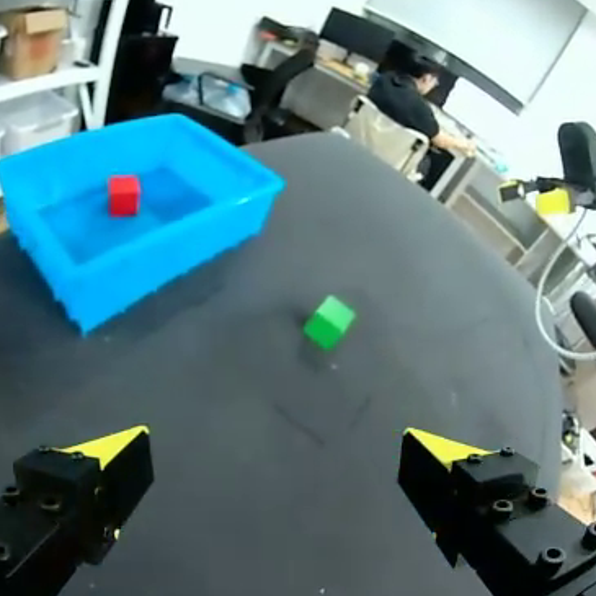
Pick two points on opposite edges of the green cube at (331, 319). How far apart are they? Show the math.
Physical size ≈ 4.5 cm
Edge pixels: (313, 342), (346, 303)
Size in the image = sqrt((346 - 313)^2 + (342 - 303)^2) = 51 px
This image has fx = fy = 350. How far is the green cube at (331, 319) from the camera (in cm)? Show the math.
Distance = focal length * physical size / size in the image = 350 * 4.5 / 51 = 30.9 cm
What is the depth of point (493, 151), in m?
2.166
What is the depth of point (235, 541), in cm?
17.6
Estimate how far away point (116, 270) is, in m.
0.210
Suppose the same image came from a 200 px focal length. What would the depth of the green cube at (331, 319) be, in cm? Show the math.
Distance = focal length * physical size / size in the image = 200 * 4.5 / 51 = 17.6 cm
